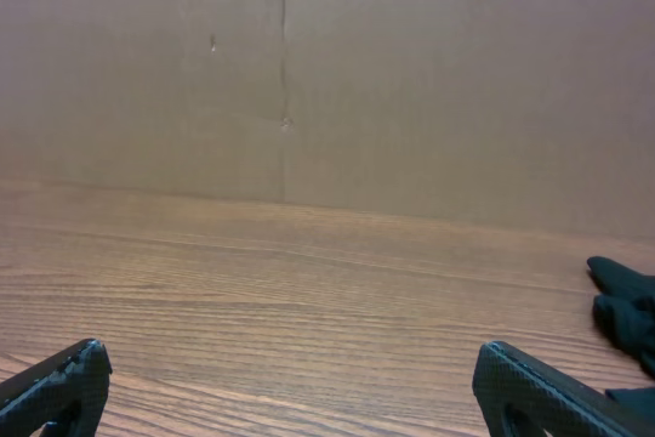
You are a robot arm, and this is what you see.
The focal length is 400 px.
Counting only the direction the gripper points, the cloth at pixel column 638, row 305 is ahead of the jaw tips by 22 cm.
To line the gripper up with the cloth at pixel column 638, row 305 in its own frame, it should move 31 cm right and 15 cm down.
